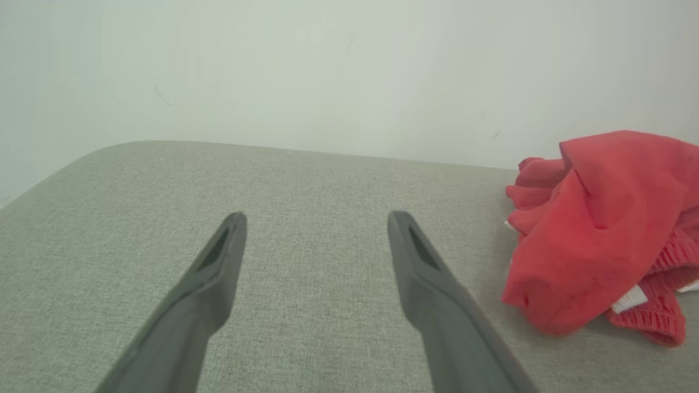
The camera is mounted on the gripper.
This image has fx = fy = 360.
- What's the z-distance of the point at (564, 376) from the camera (inches)? Leave out the unit.
= 8.3
- Tell me how far it is between the point at (328, 160) and the point at (354, 252). Measure in inches. Leave out the unit.
= 7.2
- Does the camera see the point at (152, 136) from a shorter distance than the point at (549, 177)? Write 1 for yes and 0 for no.
= 0
- Who's farther from the camera here, the point at (354, 252) or the point at (328, 160)?
= point at (328, 160)
- From where this photo was taken, how far away is the point at (625, 229) (inches)? Leave out the unit.
= 8.1
- What is the direct line distance between the point at (152, 136) and the point at (94, 288) (inches)? Leave out the unit.
= 18.6
- what's the real distance the point at (564, 376) to the point at (625, 229)
Measure in inches. Leave out the unit.
= 3.6
- Distance of the point at (94, 288) from the lens (inches)? Leave out the unit.
= 8.7
